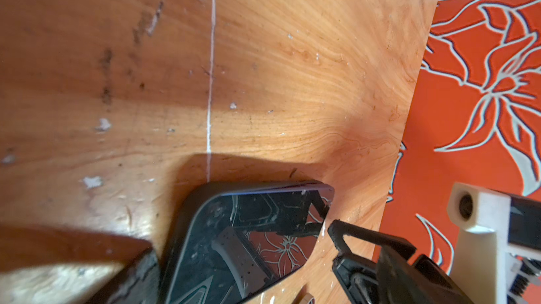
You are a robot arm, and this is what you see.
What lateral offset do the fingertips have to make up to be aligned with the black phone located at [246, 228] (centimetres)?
left 0.8 centimetres
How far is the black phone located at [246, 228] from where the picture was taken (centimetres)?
~12.0 centimetres
